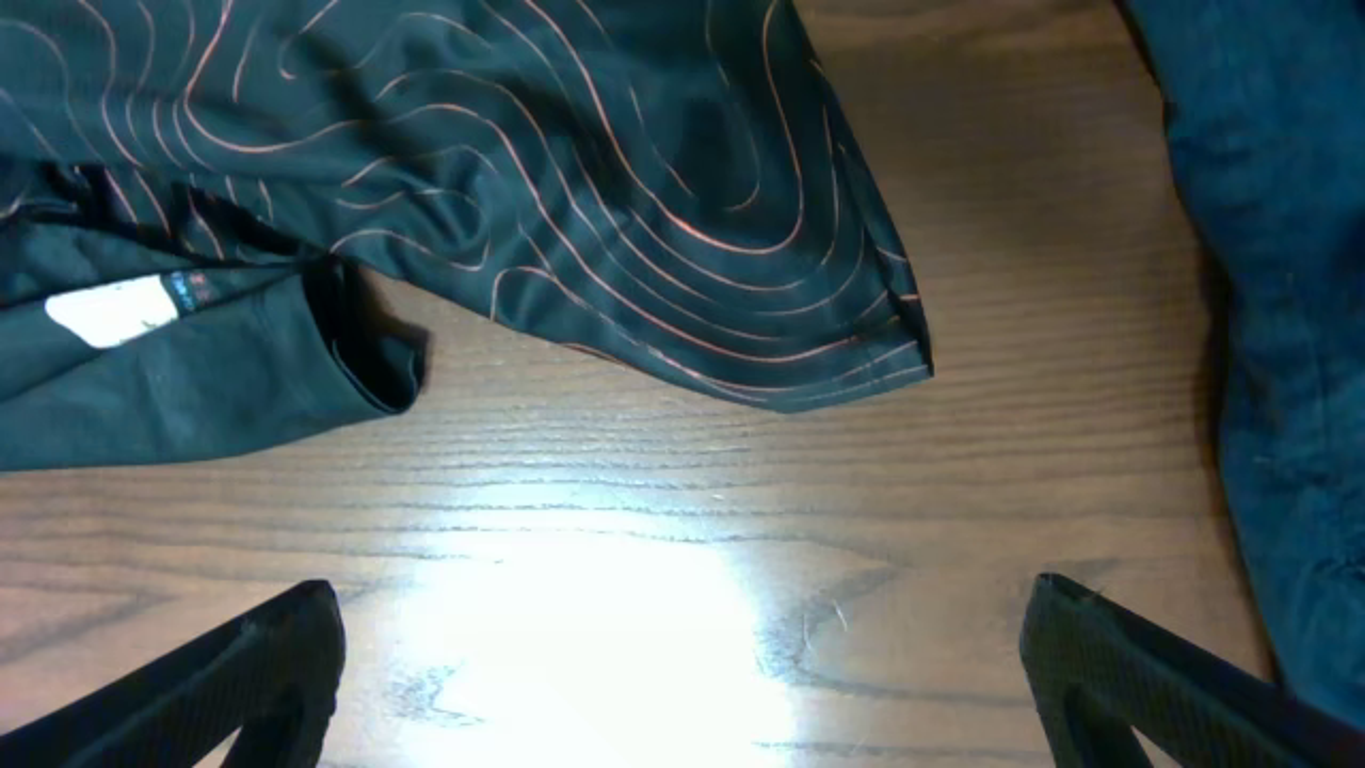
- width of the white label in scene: 0.02m
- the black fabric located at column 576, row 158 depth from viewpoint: 0.24m
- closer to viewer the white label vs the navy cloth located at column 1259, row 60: the navy cloth
